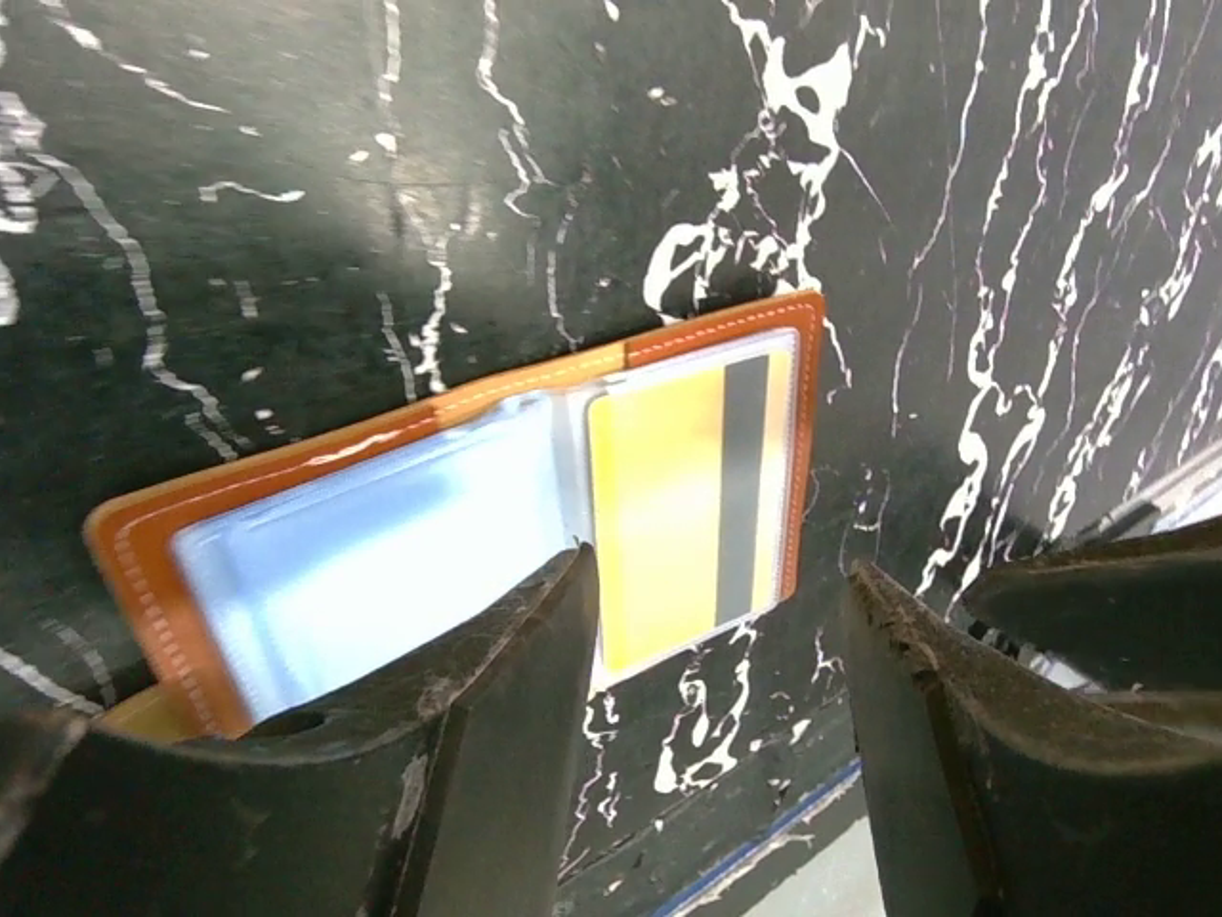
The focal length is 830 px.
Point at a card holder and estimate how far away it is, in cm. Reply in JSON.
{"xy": [231, 619], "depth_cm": 14.6}
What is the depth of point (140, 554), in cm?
13.2
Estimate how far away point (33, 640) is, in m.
0.134
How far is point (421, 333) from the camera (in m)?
0.153
